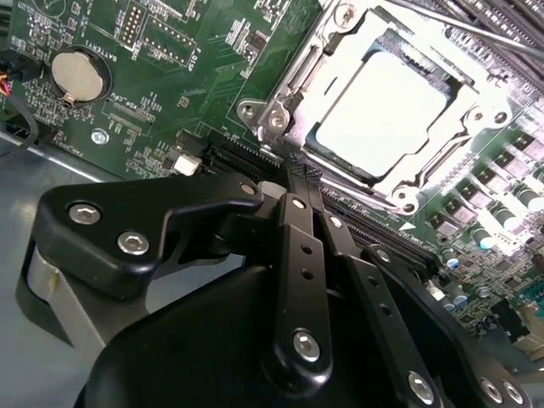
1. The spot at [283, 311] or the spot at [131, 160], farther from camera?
the spot at [131, 160]
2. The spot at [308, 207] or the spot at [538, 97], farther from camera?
the spot at [538, 97]
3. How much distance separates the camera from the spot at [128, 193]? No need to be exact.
approximately 8 cm
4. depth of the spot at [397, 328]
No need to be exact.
approximately 8 cm
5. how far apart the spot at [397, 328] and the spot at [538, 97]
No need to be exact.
approximately 13 cm
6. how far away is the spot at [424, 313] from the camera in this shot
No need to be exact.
approximately 10 cm
